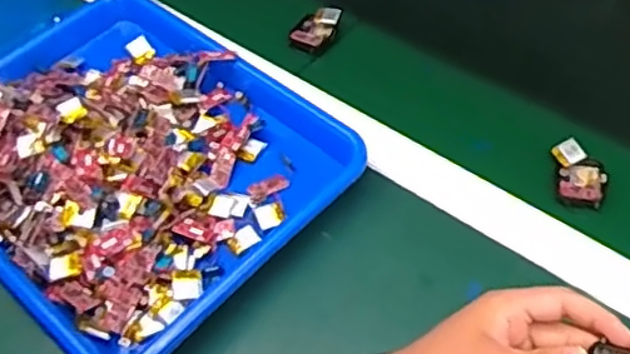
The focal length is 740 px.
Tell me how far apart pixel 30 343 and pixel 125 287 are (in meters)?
0.222

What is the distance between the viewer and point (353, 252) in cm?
53.5

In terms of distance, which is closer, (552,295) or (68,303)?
(552,295)

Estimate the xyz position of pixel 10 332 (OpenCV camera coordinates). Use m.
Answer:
(-0.258, 0.132, 0.671)

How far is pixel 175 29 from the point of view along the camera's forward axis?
716 mm

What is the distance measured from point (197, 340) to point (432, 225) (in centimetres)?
18.2

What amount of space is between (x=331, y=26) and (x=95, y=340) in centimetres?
34.2

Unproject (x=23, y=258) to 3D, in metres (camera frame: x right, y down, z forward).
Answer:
(-0.197, 0.055, 0.531)

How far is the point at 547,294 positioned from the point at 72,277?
31.5 cm

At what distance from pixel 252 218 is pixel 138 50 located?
0.682ft

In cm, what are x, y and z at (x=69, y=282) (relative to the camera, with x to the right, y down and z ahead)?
(-16.3, 7.0, 52.2)

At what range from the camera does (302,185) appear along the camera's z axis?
570 mm

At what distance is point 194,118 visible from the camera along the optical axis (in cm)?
61.5

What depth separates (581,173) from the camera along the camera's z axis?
0.545 metres

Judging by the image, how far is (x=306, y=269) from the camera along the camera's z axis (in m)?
0.533

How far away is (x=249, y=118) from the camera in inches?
23.88

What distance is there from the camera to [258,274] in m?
0.531

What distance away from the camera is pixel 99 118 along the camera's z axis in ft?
1.962

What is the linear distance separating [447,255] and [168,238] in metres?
0.199
